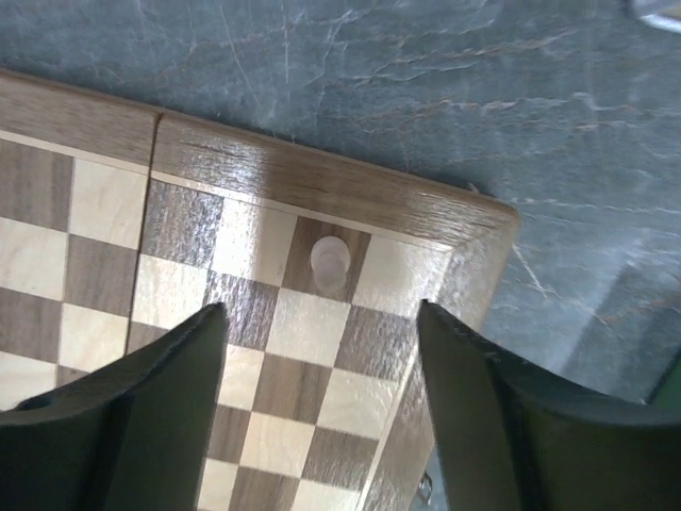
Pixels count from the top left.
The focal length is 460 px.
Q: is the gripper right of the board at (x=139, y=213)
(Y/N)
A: Y
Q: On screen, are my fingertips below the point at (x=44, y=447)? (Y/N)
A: N
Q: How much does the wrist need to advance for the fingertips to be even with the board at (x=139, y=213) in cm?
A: 4.7
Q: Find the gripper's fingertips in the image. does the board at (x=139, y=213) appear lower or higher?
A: higher
